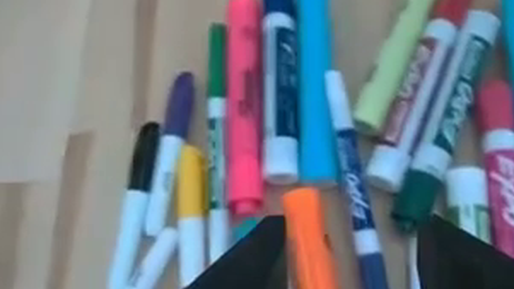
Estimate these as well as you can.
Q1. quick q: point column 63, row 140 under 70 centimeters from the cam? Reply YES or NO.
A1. YES

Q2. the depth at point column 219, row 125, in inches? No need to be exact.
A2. I'd estimate 11 inches.

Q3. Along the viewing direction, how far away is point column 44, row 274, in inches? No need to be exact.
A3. Maybe 11 inches.

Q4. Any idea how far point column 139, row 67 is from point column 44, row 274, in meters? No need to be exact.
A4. Just about 0.12 meters.

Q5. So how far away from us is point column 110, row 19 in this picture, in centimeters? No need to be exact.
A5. Estimated at 34 centimeters.

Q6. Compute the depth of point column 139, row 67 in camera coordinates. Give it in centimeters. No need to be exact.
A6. Around 32 centimeters.

